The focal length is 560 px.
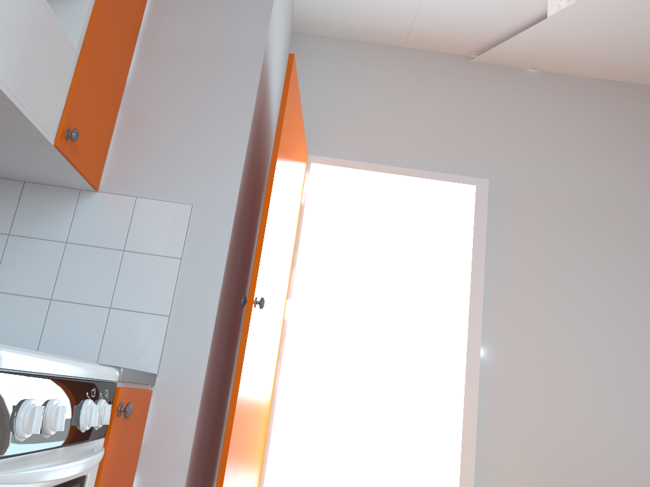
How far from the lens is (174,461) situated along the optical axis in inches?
64.5

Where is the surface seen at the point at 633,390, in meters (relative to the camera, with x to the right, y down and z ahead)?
(1.52, 0.72, 2.64)

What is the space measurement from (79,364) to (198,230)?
0.80 metres

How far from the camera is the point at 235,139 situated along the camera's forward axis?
1932 mm

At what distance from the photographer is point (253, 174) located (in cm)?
221

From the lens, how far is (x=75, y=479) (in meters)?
1.16

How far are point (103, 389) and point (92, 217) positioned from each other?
2.52ft

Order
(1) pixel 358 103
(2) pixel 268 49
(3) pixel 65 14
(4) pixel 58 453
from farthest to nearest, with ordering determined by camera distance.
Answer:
1. (1) pixel 358 103
2. (2) pixel 268 49
3. (3) pixel 65 14
4. (4) pixel 58 453

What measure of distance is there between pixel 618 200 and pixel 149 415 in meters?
2.51

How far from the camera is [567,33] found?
2.79 meters

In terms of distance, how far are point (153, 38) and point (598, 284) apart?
2.33 metres

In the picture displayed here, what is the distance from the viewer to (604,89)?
3.08 metres

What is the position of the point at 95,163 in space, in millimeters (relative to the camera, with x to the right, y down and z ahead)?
(-680, -235, 1799)

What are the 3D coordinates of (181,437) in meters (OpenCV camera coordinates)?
(-0.37, 0.59, 1.66)

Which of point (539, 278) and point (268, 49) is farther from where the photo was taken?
point (539, 278)

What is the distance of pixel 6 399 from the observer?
811mm

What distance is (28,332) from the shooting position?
1.72 meters

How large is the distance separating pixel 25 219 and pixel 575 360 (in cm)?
243

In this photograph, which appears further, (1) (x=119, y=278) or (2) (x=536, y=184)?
(2) (x=536, y=184)

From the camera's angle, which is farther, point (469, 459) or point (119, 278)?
point (469, 459)

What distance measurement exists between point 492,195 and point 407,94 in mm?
707

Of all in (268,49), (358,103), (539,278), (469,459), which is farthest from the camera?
(358,103)

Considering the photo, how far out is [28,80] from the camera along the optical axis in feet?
4.46
